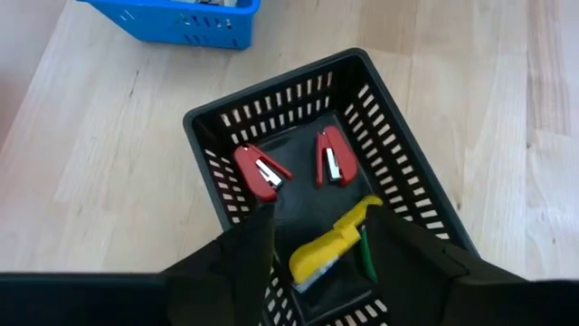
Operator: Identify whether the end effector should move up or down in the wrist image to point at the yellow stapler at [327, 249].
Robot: Down
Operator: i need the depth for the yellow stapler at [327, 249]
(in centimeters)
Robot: 18.4 centimeters
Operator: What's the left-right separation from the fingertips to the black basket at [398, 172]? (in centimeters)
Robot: Right 5.6 centimeters
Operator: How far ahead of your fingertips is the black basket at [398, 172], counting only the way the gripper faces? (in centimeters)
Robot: 7.3 centimeters
